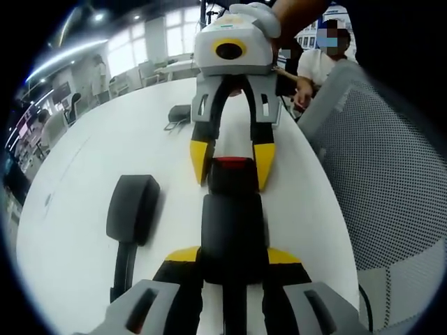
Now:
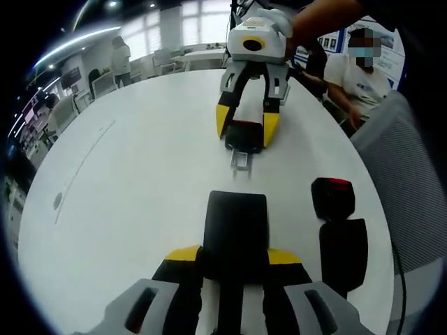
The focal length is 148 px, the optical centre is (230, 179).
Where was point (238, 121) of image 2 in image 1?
moved
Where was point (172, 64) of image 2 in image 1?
[155, 76]
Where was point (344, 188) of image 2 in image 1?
[242, 164]
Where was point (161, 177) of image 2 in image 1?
[108, 172]
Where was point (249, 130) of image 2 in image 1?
moved
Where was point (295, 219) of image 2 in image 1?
[190, 198]
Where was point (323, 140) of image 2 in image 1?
hidden
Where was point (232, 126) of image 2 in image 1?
moved
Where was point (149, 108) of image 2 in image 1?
[116, 122]
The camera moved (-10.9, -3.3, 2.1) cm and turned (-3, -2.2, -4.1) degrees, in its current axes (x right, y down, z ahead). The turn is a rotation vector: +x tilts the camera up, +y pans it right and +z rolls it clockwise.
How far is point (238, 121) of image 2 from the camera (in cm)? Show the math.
In image 1: it moved, so can't triangulate
Depth ≈ 20.1 cm
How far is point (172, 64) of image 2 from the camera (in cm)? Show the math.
In image 1: (155, 76)
Lens distortion: too large to triangulate
Depth ≈ 203.7 cm
